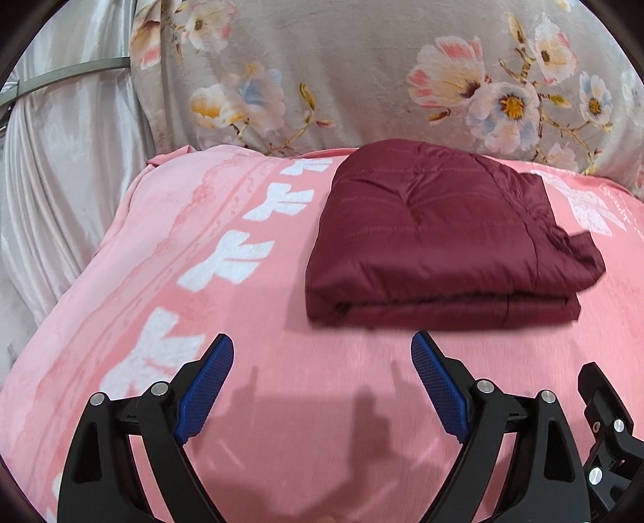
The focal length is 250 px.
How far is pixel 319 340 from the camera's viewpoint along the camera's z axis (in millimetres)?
176

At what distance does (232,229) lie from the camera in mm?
335

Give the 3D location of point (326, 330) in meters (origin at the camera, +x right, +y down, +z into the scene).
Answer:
(0.002, 0.045, 0.183)

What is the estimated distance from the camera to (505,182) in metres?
0.208

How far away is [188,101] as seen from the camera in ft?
1.523

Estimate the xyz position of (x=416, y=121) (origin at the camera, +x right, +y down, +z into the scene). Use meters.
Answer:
(0.201, -0.320, 0.442)

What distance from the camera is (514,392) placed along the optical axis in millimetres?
112

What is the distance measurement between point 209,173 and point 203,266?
0.249 meters

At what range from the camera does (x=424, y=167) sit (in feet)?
0.774

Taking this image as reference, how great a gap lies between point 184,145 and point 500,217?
29.25 inches

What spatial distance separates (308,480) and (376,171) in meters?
0.269

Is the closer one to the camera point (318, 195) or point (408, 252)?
point (408, 252)

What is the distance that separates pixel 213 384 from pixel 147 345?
0.153m

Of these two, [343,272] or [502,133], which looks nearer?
[343,272]

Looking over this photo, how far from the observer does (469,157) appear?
24.7 cm

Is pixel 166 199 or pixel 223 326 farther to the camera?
pixel 166 199

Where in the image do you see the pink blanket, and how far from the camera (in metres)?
[133,281], 0.268 metres

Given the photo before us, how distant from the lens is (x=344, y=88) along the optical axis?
415 mm

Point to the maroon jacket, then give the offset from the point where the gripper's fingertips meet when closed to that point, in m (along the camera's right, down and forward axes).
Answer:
(438,237), offset (0.073, -0.055, 0.016)
